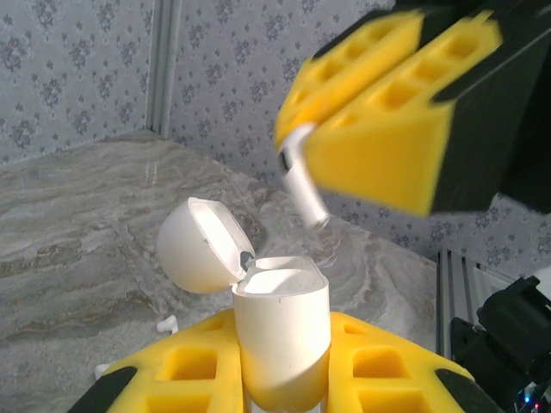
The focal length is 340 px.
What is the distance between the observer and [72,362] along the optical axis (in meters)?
0.315

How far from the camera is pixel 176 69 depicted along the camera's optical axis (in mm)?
800

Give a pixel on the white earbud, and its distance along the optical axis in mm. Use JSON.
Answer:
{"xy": [303, 181], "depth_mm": 87}

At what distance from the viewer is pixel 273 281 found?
76 millimetres

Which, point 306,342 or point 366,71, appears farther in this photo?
point 366,71

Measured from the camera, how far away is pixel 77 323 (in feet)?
1.146

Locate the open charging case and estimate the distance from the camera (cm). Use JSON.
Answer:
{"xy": [283, 330], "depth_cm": 6.6}

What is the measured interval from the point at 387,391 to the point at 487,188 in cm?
7.2

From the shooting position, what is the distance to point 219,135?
82.7 centimetres

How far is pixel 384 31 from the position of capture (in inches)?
4.32

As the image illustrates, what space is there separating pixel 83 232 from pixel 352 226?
1.557 ft

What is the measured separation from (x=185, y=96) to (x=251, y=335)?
32.86 inches

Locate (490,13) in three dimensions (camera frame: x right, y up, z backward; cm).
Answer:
(6.1, 5.5, -9.5)

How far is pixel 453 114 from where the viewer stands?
80 mm

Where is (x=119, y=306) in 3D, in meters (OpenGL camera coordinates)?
(-0.175, -0.113, -0.380)

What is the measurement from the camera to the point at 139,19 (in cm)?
70.0

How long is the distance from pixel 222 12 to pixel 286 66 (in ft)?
0.590

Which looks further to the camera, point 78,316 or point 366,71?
point 78,316
